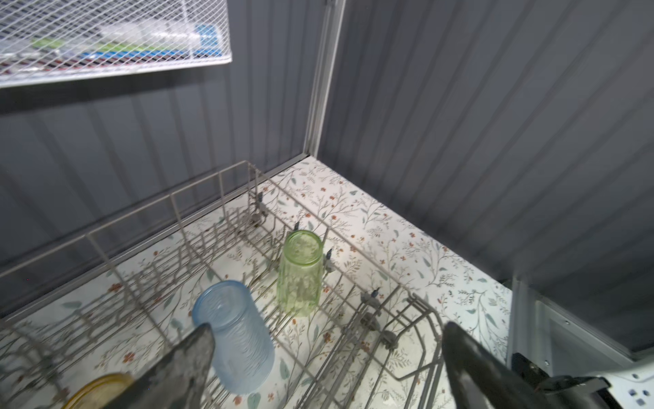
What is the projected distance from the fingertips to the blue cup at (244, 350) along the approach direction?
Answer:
4.4 inches
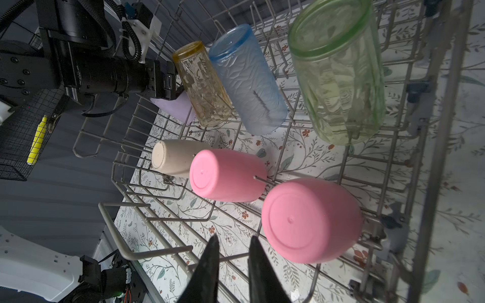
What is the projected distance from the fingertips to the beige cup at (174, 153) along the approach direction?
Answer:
7.5 inches
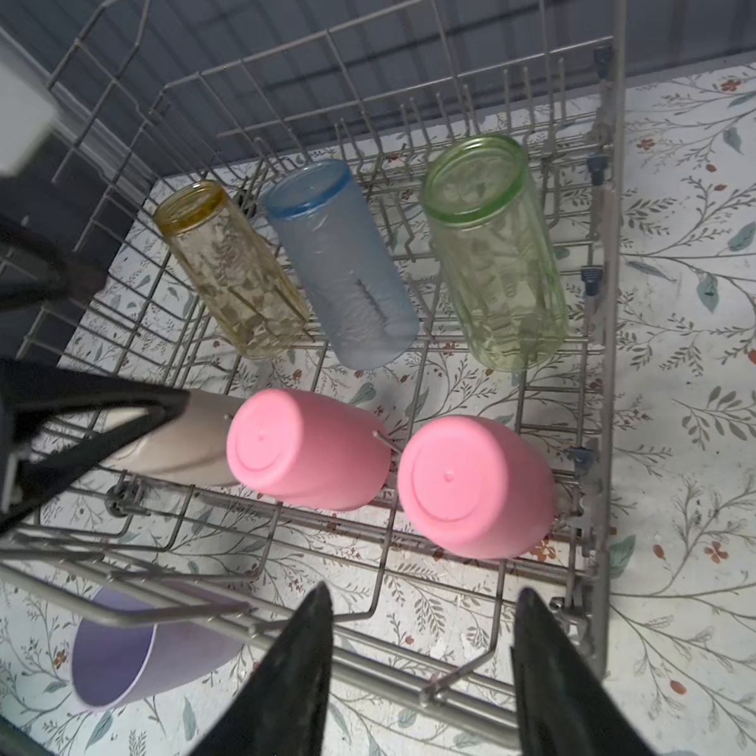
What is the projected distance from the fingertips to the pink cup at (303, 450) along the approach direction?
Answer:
5.5 inches
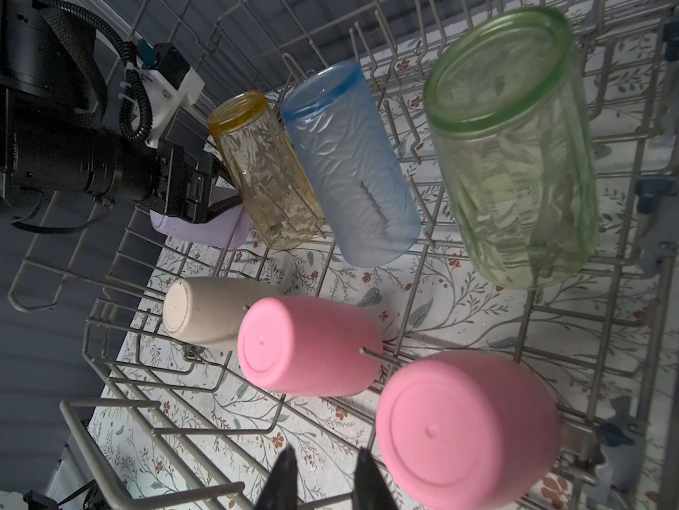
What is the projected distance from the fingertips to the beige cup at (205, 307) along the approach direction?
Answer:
7.0 inches
